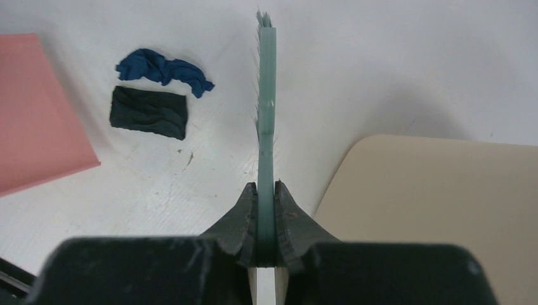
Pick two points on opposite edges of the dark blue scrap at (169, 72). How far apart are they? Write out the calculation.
Actual span ≈ 10.1 cm
Opposite edges: (120, 61), (211, 82)
Span in pixels = √((211 - 120)² + (82 - 61)²) = 93 px
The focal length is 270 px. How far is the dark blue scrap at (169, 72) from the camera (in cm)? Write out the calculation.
Distance from the camera = focal length · actual span / span in pixels = 270 · 10.1 / 93 = 29.3 cm
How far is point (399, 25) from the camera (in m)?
0.35
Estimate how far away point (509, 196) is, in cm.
17.6
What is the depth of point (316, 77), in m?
0.34
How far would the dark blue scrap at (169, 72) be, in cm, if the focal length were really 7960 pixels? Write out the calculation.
Distance from the camera = focal length · actual span / span in pixels = 7960 · 10.1 / 93 = 864.5 cm
